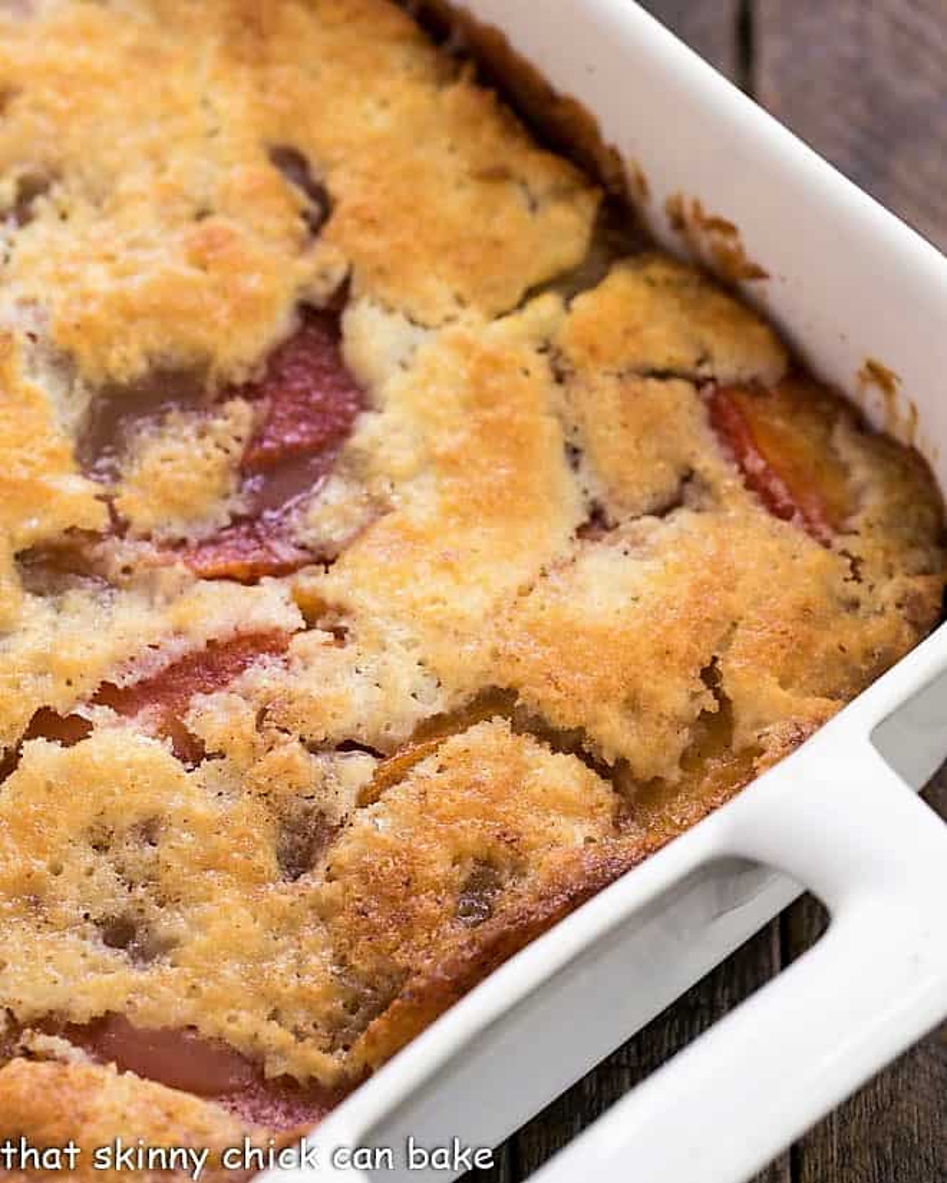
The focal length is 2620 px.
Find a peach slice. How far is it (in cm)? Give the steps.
Location: (787, 452)
Opposite edges: (739, 386), (840, 528)
Span in the image = √((840 − 739)² + (528 − 386)²) = 174 px
True span ≈ 3.6 cm
Depth = focal length × true span / span in the image = 2620 × 3.6 / 174 = 54.2 cm
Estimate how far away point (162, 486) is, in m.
0.54
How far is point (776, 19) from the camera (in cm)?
66.5
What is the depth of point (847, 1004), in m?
0.43
